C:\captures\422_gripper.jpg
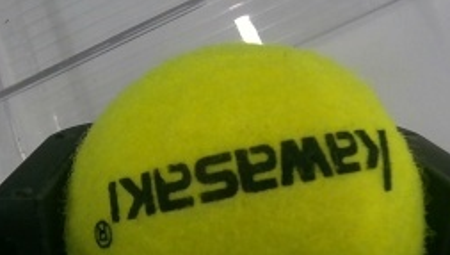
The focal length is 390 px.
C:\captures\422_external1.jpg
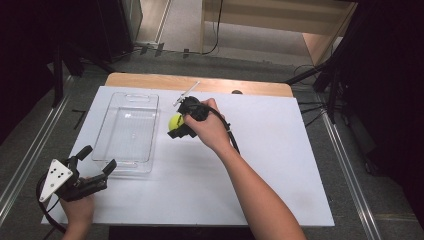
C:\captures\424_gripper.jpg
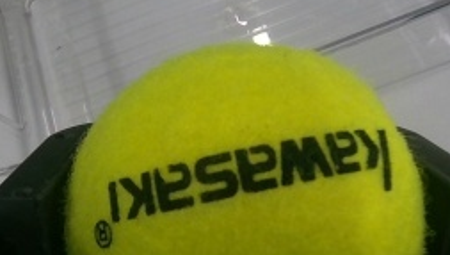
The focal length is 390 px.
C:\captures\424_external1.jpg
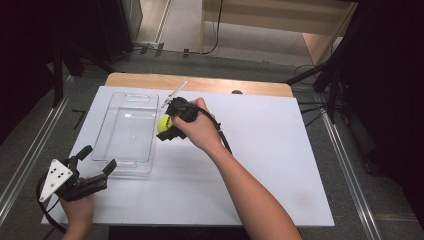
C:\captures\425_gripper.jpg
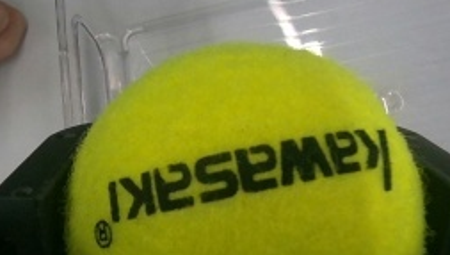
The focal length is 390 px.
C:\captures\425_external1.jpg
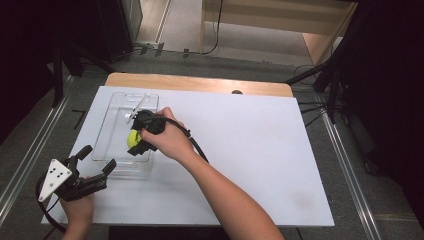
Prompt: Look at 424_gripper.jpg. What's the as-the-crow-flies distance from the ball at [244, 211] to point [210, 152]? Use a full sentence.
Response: A straight line from the ball at [244, 211] to point [210, 152] would be 1 cm long.

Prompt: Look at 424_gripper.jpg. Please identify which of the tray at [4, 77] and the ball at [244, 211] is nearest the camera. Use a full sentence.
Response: Of the ball at [244, 211] and the tray at [4, 77], the one nearer the lens is the ball.

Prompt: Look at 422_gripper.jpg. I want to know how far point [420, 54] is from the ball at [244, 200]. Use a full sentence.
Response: The vector from point [420, 54] to the ball at [244, 200] has a length of 19 cm.

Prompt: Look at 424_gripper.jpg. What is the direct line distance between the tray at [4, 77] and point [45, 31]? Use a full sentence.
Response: As the crow flies, the tray at [4, 77] to point [45, 31] is 4 cm.

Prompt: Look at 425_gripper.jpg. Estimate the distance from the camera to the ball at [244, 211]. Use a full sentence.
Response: The ball at [244, 211] has a depth from the camera of 6 cm.

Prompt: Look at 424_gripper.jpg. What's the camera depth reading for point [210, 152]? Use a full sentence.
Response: From the lens, point [210, 152] is about 6 cm away.

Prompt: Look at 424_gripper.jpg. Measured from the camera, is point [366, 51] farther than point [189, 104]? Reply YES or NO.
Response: YES.

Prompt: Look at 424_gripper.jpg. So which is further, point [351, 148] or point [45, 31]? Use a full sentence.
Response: Between point [351, 148] and point [45, 31], the object deeper in the scene is point [45, 31].

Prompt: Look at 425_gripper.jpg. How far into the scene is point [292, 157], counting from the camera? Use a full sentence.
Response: The z-distance from the camera to point [292, 157] is 6 cm.

